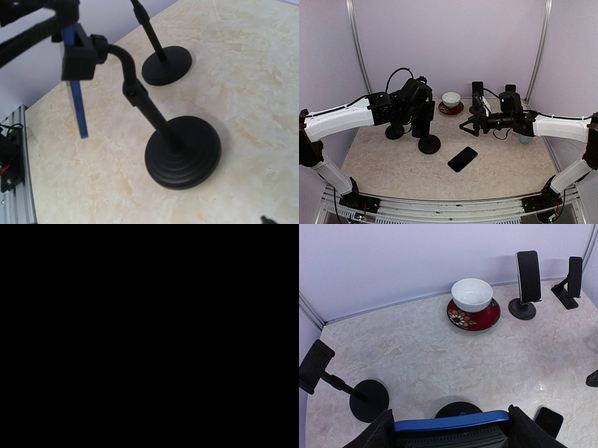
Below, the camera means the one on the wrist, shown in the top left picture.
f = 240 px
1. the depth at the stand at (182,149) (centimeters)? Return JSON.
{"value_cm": 32.7}
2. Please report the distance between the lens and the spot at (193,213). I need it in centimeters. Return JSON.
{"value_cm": 29.5}
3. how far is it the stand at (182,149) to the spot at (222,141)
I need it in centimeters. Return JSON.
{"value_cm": 6.6}
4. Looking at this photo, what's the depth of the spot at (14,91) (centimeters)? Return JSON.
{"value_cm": 68.4}
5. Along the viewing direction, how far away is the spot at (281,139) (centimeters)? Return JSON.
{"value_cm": 30.4}
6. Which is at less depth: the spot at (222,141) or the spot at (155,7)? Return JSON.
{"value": "spot at (222,141)"}
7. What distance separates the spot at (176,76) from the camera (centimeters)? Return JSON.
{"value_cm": 46.9}
